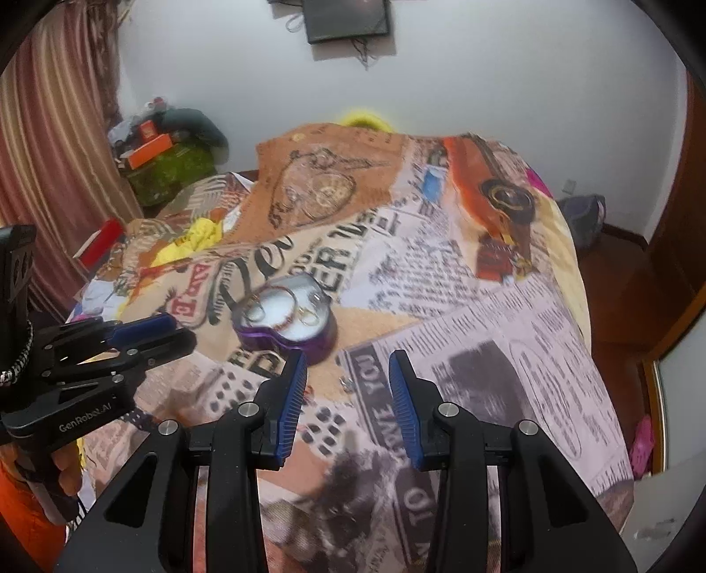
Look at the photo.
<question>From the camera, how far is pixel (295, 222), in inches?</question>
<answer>That's 22.5 inches.</answer>
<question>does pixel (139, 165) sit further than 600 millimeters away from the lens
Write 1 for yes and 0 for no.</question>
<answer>1</answer>
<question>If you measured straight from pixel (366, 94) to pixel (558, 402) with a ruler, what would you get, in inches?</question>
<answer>approx 56.1 inches</answer>
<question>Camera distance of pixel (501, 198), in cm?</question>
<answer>The camera is 52.1 centimeters from pixel (501, 198).</answer>
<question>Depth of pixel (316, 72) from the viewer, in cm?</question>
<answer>104.9 centimeters or so.</answer>
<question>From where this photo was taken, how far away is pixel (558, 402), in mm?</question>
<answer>168 millimeters or so.</answer>
